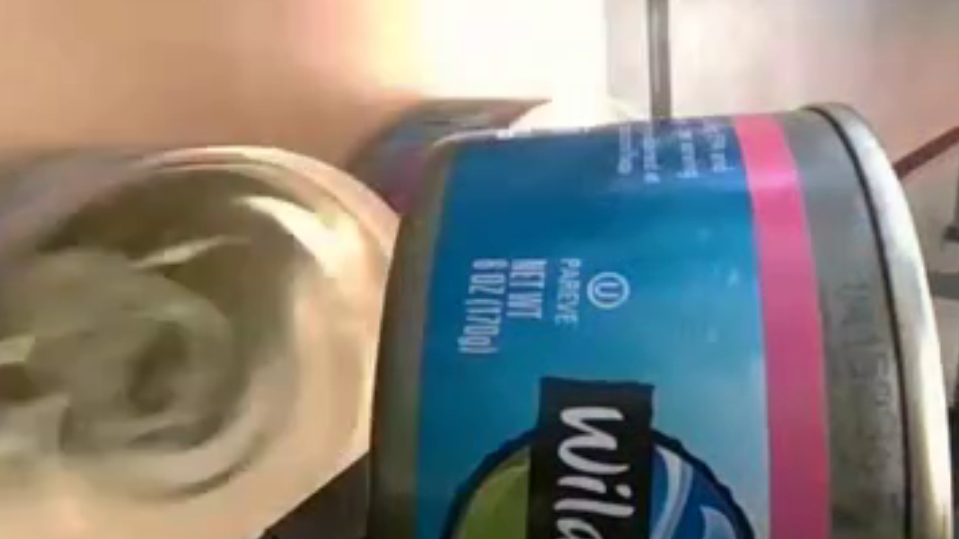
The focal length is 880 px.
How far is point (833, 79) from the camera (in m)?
2.300
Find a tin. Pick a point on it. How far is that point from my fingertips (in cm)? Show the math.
Where the fingertips would meet: pixel (605, 463), depth ≈ 10.9 cm
Tin: pixel (661, 475), depth ≈ 6.9 cm
Forward = object depth - fingertip depth = 6.9 - 10.9 = -4.0 cm
Right of the fingertips ≈ 0.1 cm
Down from the fingertips ≈ -0.6 cm
Straight-line distance = √(forward² + right² + down²) = √((-4.0)² + 0.1² + (-0.6)²) = 4.0 cm
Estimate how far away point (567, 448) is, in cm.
7.0
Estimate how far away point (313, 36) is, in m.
0.185
